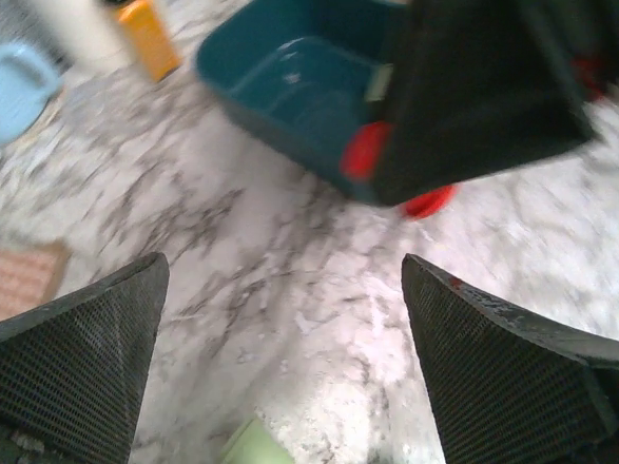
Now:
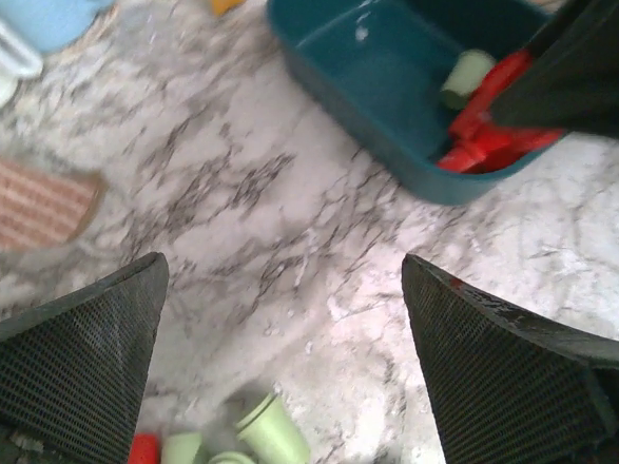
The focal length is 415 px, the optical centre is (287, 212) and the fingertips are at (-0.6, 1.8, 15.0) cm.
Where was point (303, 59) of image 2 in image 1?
[238, 102]
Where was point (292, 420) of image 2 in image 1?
[278, 442]
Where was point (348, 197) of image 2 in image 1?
[299, 216]
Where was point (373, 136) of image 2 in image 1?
[313, 156]
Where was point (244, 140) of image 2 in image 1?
[195, 185]
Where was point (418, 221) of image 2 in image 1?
[369, 225]
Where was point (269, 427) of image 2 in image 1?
[253, 451]
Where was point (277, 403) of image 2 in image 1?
[259, 425]
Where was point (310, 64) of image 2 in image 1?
[246, 106]
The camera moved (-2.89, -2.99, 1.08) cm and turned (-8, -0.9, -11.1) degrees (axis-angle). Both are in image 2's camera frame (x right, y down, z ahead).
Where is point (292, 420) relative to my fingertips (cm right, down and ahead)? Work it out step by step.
In image 1: (278, 442)
Lens distortion: small
Corrected for the turn = (278, 442) rotated by (8, 0.9, 11.1) degrees = (249, 367)
Parallax in y = 367 - 420 = -53 px
Pixels from centre = 367 - 212 = 155 px
Depth = (focal length × move down - pixels from centre × move ahead) / parallax = (415 × (-2.99) - 155 × 1.08) / (-53) = (-1240.85 - 167.4) / (-53) = -1408.25 / (-53) = 26.6 cm
Right of the camera ≈ 0.3 cm
Down from the camera ≈ 13.5 cm
From the fingertips = (right, down, depth) - fingertips = (0.3, 13.5, 26.6) - (-0.6, 1.8, 15.0) = (0.9, 11.7, 11.6) cm
Between the fingers? no
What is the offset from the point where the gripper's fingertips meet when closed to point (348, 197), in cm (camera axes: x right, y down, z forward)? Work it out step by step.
In image 1: (299, 216)
Lens distortion: small
Corrected for the turn = (299, 216) rotated by (8, 0.9, 11.1) degrees = (310, 161)
Parallax in x = 310 - 348 = -38 px
Pixels from centre = 310 - 287 = 23 px
Depth = (focal length × move right - pixels from centre × move ahead) / parallax = (415 × (-2.89) - 23 × 1.08) / (-38) = (-1199.35 - 24.84) / (-38) = -1224.19 / (-38) = 32.2 cm
Right of the camera = (x - centre x) × depth / focal length = (348 - 287) × 32.2 / 415 = 4.7 cm
Down from the camera = (y - centre y) × depth / focal length = (197 - 212) × 32.2 / 415 = -1.2 cm
From the fingertips = (right, down, depth) - fingertips = (4.7, -1.2, 32.2) - (-0.6, 1.8, 15.0) = (5.3, -3.0, 17.2) cm
Between the fingers? no
